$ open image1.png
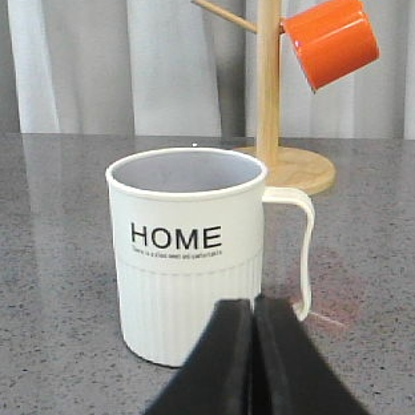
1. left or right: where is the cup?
Right
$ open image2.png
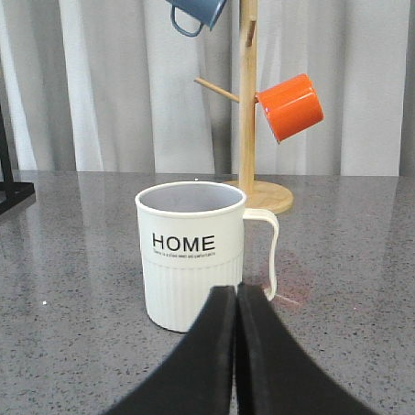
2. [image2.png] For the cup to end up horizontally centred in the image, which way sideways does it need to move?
Left
